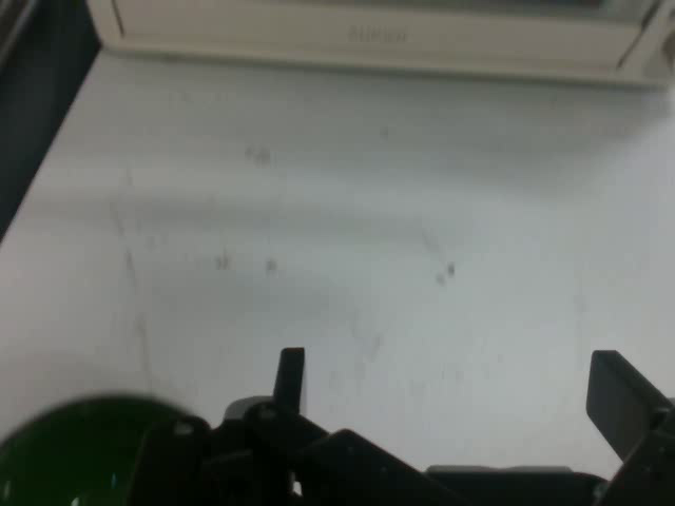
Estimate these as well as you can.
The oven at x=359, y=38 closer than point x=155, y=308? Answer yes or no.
no
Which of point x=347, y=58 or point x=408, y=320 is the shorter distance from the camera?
point x=408, y=320
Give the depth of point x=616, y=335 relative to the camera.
about 35.8cm
